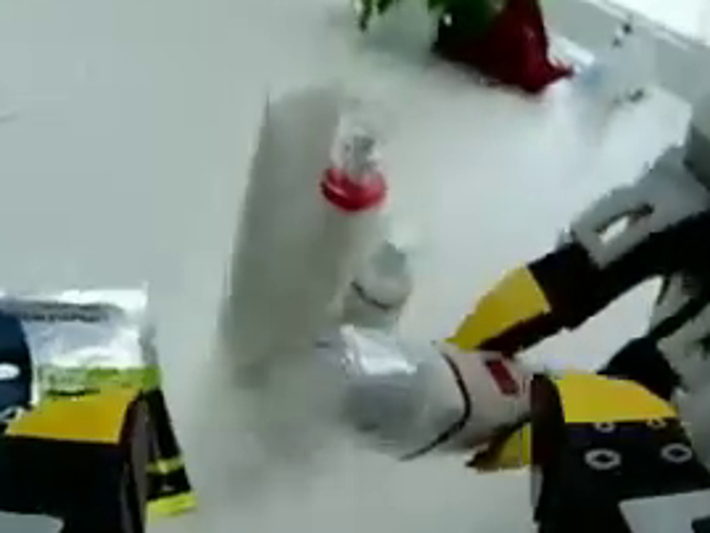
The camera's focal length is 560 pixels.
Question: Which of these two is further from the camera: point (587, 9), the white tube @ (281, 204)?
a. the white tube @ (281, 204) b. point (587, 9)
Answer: b

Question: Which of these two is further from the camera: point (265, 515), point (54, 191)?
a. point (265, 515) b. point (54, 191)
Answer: b

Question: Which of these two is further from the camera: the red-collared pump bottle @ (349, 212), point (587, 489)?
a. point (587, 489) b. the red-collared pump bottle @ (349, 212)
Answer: b

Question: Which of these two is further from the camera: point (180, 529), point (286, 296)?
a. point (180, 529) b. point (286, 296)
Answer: b

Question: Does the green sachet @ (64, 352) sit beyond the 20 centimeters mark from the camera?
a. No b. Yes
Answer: b

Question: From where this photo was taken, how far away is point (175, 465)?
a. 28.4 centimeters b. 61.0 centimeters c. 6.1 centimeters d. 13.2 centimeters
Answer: a

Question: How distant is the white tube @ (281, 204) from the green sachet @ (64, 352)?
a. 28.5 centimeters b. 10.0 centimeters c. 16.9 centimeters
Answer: c

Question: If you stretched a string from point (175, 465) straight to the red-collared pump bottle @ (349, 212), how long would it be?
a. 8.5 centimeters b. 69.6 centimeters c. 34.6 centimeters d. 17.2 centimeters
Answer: d

